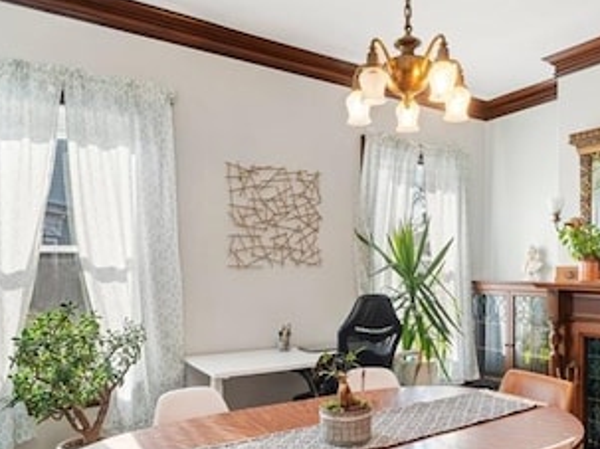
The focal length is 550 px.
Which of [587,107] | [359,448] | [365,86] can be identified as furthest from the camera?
[587,107]

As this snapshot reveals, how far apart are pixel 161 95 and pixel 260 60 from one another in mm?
794

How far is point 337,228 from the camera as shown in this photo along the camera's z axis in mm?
4111

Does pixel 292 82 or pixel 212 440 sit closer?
pixel 212 440

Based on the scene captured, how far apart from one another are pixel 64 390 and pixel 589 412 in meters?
3.24

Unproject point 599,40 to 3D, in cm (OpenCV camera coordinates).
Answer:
(202, -123, 363)

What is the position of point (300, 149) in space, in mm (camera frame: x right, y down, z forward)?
(21, -525, 4018)

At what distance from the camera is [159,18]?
3498 millimetres

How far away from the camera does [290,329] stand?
150 inches

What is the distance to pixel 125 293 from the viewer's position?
129 inches

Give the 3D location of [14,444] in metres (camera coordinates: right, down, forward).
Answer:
(-1.47, 1.15, 2.89)

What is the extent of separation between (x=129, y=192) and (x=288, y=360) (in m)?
1.36

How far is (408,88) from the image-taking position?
6.99 feet

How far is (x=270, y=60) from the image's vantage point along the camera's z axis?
393cm

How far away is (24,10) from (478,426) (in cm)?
309

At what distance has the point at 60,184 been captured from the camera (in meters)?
3.26

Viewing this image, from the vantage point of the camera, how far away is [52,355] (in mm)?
2647

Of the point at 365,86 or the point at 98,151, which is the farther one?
the point at 98,151

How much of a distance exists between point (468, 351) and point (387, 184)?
1580mm

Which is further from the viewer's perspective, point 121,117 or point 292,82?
point 292,82

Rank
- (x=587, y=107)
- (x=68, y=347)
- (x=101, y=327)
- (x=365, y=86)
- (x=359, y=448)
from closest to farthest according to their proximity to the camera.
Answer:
1. (x=359, y=448)
2. (x=365, y=86)
3. (x=68, y=347)
4. (x=101, y=327)
5. (x=587, y=107)

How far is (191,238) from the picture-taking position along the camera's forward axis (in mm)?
3571

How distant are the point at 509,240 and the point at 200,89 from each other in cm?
286
